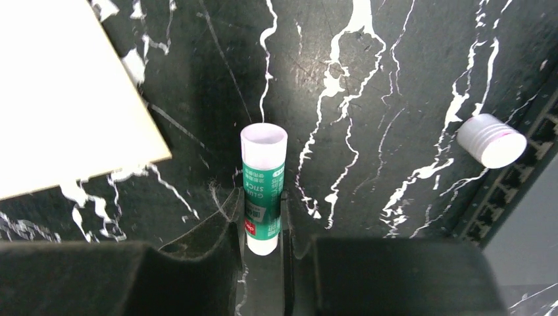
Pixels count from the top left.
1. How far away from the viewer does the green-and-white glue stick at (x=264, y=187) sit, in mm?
It's 126 mm away.
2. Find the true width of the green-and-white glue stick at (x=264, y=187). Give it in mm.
About 17 mm across.
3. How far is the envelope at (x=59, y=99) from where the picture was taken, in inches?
Somewhere near 4.7 in.
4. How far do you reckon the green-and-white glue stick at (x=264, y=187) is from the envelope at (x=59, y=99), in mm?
Around 94 mm, point to point.
